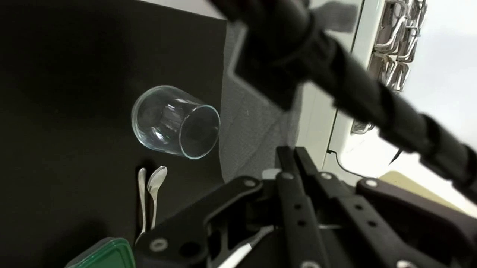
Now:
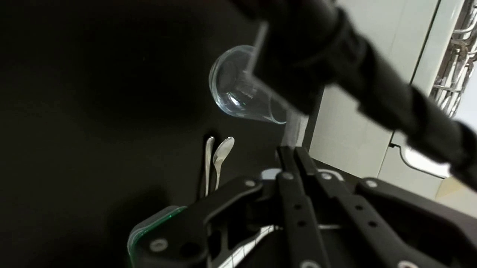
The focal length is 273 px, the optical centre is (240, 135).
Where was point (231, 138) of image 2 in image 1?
[164, 167]
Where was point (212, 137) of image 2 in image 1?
[143, 169]
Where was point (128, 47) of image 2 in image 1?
[37, 103]
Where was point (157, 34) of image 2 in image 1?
[68, 87]
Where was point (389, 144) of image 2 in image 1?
[327, 151]
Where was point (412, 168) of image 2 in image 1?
[346, 171]
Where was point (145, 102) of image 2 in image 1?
[64, 149]
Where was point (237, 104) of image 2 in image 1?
[161, 137]
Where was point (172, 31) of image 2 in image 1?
[85, 81]
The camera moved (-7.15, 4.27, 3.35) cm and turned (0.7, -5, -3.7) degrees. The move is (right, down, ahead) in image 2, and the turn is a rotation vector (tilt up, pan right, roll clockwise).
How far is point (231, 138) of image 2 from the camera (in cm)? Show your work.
Match in image 1: (164, 167)
Lens distortion: small
Without the rotation = (164, 167) rotated by (-0.7, 5, 3.7) degrees = (187, 166)
Disparity in x = 187 - 231 = -44 px
Pixels from centre = 187 - 240 = -53 px
Depth = (focal length * move right - pixels from centre * move ahead) / disparity = (273 * (-7.15) - (-53) * 3.35) / (-44) = (-1951.95 - (-177.55)) / (-44) = -1774.4 / (-44) = 40.3 cm
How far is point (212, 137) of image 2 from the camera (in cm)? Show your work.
Match in image 1: (143, 169)
Lens distortion: small
Without the rotation = (143, 169) rotated by (-0.7, 5, 3.7) degrees = (167, 166)
Disparity in x = 167 - 212 = -45 px
Pixels from centre = 167 - 240 = -73 px
Depth = (focal length * move right - pixels from centre * move ahead) / disparity = (273 * (-7.15) - (-73) * 3.35) / (-45) = (-1951.95 - (-244.55)) / (-45) = -1707.4 / (-45) = 37.9 cm
